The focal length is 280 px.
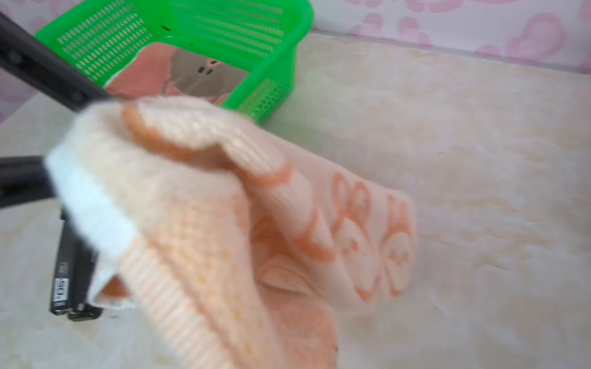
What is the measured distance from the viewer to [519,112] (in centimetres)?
33.3

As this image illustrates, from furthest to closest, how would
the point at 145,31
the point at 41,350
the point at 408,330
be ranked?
the point at 145,31 > the point at 41,350 > the point at 408,330

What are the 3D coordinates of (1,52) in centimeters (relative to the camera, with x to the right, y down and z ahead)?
(-7.6, -3.2, 7.0)

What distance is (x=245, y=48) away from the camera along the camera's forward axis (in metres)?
0.436

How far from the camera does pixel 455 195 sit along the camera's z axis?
289mm

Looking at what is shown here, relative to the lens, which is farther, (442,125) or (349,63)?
(349,63)

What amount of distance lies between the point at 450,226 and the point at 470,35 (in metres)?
0.291

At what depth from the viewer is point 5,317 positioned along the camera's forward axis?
0.918ft

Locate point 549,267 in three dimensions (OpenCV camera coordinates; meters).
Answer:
(0.216, 0.066, 0.243)

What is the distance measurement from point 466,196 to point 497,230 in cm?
3.9

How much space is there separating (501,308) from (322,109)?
273 millimetres

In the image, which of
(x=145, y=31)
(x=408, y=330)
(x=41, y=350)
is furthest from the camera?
(x=145, y=31)

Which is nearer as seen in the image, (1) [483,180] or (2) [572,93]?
(1) [483,180]

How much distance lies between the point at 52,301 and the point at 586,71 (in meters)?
0.637

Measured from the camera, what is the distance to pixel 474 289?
0.791 ft

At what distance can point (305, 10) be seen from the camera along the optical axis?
0.327 meters

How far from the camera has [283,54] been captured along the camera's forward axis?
0.294 metres

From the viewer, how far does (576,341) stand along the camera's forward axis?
0.214 m

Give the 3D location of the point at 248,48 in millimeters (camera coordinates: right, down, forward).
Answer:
(-72, -196, 433)

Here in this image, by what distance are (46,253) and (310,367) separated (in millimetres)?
383

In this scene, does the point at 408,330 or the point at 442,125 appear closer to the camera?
the point at 408,330

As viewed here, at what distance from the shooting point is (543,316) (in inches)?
8.85

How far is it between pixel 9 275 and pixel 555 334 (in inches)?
21.06
